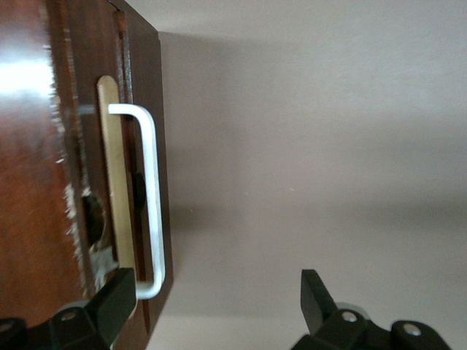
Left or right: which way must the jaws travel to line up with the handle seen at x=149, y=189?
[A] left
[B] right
A

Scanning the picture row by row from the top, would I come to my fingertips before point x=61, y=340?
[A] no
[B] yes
B

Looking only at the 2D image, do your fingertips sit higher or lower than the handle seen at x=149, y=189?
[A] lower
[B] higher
A

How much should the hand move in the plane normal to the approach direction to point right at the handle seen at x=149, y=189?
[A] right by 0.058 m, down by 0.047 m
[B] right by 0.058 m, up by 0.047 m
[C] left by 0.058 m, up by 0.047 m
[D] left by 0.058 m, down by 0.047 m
C

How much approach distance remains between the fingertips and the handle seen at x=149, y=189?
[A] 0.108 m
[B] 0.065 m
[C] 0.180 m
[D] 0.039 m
B

